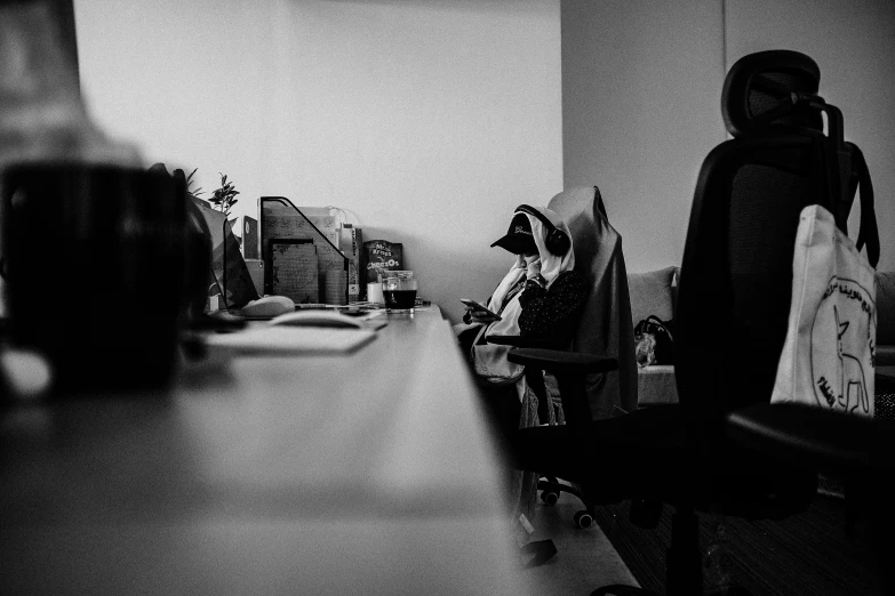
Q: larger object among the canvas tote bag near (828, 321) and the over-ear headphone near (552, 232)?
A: The canvas tote bag, in real size.
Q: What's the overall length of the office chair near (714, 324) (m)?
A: I make the office chair near (714, 324) about 1.07 m.
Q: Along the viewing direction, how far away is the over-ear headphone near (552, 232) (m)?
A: 2.45 m or so.
